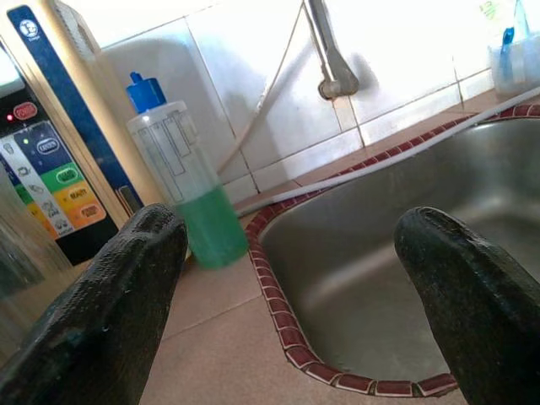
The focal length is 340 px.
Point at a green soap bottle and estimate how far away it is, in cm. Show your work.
Position in the image: (164, 132)
Endpoints: (134, 72), (230, 263)
Apparent span = √((230 − 134)² + (263 − 72)²) = 214 px
Real span ≈ 21.6 cm
Distance = focal length × real span / apparent span = 340 × 21.6 / 214 = 34.3 cm
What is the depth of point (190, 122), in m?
0.336
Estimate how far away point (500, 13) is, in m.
0.462
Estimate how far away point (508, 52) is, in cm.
48.2
